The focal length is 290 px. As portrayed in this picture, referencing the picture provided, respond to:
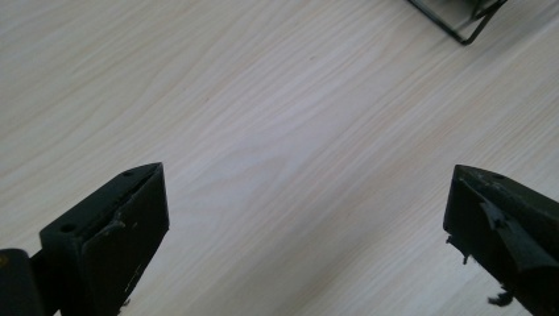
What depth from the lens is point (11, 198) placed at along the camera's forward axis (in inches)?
8.51

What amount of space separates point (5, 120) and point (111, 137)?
100mm

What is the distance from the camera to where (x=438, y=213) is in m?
0.185

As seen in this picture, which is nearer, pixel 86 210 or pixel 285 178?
pixel 86 210

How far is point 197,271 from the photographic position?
7.37 inches

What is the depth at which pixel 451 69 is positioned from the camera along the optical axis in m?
0.218

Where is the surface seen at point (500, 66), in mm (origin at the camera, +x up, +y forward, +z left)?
(70, 215, -168)

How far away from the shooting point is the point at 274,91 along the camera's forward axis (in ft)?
0.742

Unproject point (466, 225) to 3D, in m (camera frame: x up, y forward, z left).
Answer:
(-0.019, 0.078, -0.051)

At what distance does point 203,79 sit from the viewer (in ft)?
0.774

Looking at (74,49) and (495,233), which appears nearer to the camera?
(495,233)

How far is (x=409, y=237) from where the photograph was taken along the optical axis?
182mm

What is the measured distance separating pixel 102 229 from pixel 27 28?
0.326m

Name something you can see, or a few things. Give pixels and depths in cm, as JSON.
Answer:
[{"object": "basket", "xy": [455, 20], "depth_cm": 23.3}]

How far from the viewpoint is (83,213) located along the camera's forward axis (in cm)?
6.3

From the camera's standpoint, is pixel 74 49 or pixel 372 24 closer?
pixel 372 24

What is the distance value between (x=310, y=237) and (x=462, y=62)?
17.8cm

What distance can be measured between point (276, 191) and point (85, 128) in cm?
16.6
